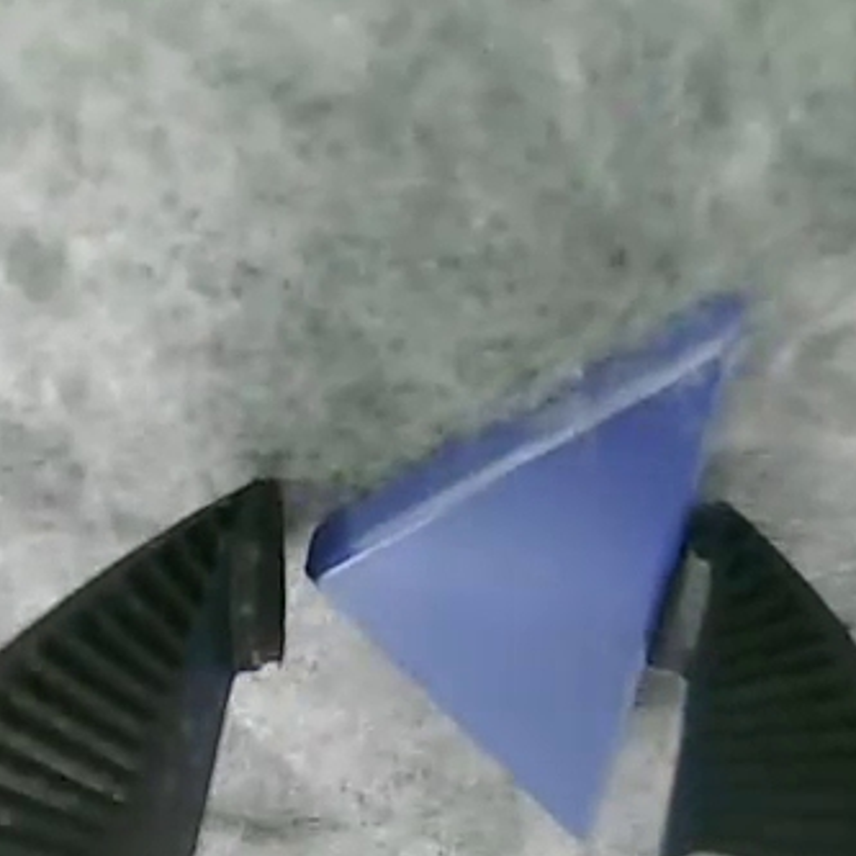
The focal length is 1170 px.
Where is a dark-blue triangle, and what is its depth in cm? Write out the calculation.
Location: (546, 546)
Opposite edges: (383, 486), (671, 571)
Size in pixels = sqrt((671 - 383)**2 + (571 - 486)**2) = 300 px
Actual size ~ 2.9 cm
Depth = focal length * actual size / size in pixels = 1170 * 2.9 / 300 = 11.3 cm
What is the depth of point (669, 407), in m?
0.105
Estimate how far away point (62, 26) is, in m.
0.089
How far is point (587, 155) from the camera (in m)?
0.092
